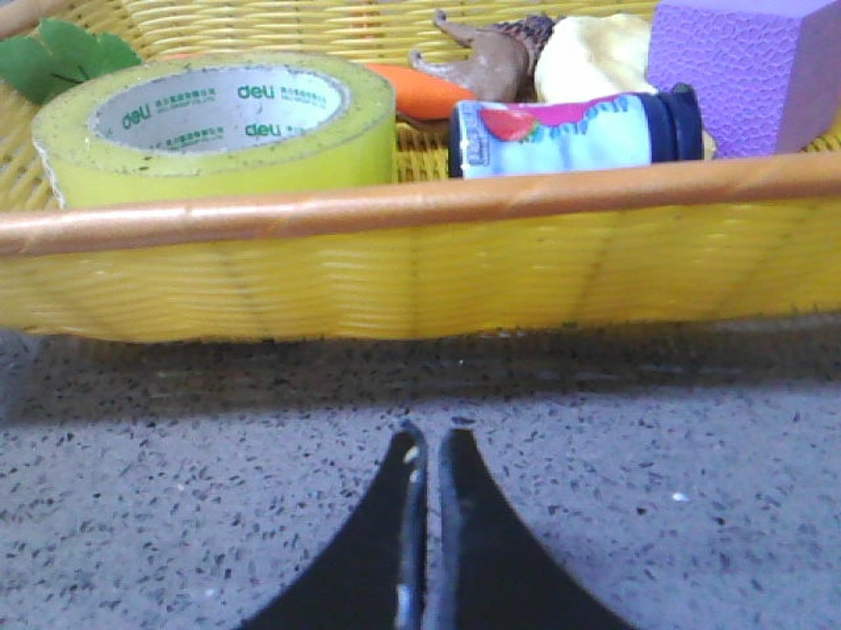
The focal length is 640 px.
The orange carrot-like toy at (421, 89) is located 8.4 in from the end effector's fingertips.
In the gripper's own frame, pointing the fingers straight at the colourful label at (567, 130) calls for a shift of 1.8 in to the right and 2.0 in up.
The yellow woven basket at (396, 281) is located 2.1 in from the end effector's fingertips.
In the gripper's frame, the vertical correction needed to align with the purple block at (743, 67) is 2.7 in up.
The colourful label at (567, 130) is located 5.2 in from the end effector's fingertips.
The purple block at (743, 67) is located 8.5 in from the end effector's fingertips.
